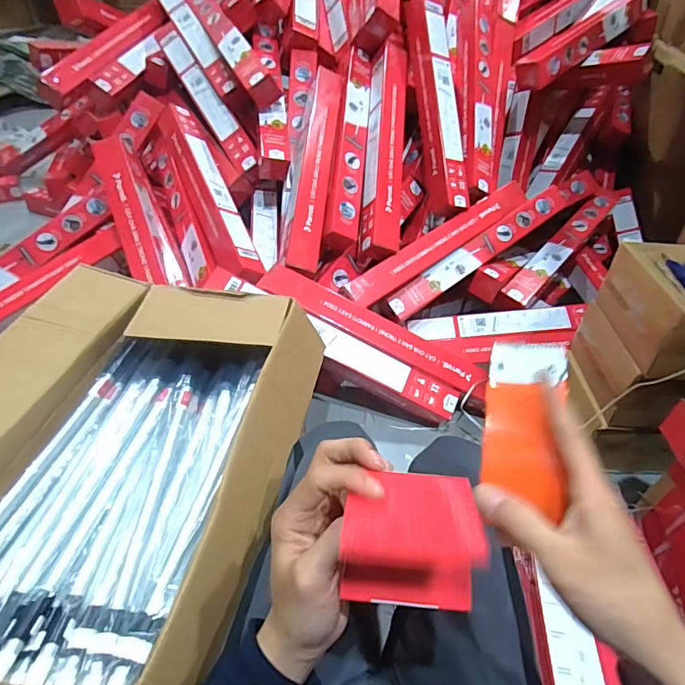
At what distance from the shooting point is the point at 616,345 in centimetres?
102.5

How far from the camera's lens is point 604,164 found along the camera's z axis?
1.996 meters

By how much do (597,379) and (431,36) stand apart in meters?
1.133

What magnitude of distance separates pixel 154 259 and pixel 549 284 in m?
1.250

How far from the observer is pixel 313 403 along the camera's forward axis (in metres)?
1.296

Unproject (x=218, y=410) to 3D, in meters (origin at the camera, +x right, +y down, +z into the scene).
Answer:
(-0.226, 0.124, 0.884)

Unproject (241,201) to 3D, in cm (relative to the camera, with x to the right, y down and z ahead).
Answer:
(-33.1, -47.3, 155.8)

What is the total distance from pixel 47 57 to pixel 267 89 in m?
1.013

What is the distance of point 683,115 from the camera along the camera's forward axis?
1.570 metres

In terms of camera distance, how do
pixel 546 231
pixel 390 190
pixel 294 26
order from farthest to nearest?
pixel 546 231 → pixel 294 26 → pixel 390 190

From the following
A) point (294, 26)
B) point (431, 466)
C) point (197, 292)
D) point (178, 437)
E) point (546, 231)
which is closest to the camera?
point (431, 466)

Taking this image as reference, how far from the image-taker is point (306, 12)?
61.33 inches

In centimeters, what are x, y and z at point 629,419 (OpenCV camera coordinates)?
(73.7, 19.4, 115.3)

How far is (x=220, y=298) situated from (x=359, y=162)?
26.04 inches

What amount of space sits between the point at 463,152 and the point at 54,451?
1.297m

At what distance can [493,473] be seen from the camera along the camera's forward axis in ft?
1.056

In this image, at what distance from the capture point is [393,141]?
4.515ft

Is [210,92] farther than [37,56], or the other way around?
[37,56]

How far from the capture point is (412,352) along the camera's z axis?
1.208m

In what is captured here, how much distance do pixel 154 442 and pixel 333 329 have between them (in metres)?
0.506

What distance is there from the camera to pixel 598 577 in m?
0.253

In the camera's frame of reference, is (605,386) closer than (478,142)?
Yes

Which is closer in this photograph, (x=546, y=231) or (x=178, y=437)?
(x=178, y=437)
